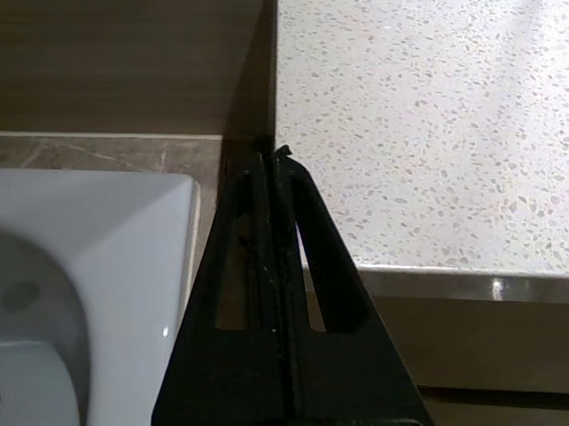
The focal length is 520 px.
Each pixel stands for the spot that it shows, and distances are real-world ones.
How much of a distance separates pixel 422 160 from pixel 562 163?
8.6 centimetres

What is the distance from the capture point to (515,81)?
38.4cm

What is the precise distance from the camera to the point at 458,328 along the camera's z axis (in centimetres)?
41.4

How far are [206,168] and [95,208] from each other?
0.483 feet

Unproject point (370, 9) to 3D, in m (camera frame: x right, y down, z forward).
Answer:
(0.068, -0.164, 0.421)

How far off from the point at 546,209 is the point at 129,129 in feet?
1.630

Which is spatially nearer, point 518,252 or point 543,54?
point 518,252

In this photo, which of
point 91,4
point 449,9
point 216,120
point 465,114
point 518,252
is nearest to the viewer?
point 518,252

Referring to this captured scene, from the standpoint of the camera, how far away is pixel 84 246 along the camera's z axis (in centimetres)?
54.9

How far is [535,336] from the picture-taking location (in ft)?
1.438

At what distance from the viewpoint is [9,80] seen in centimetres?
57.6

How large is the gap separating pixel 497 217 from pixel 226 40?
0.338m

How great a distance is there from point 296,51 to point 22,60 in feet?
1.135

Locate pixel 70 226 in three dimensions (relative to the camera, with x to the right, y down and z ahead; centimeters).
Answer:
(-24.1, 1.5, 56.0)

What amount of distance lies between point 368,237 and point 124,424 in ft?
0.987

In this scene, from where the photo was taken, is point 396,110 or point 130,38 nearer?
point 396,110

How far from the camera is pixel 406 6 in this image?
0.425 metres

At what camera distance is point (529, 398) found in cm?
63.9

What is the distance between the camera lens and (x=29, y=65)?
557mm

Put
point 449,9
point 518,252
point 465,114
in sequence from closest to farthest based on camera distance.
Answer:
point 518,252 < point 465,114 < point 449,9

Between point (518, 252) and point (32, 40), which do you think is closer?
point (518, 252)

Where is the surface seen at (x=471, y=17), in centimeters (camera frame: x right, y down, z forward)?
(14.6, -15.5, 42.1)

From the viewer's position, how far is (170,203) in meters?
0.584
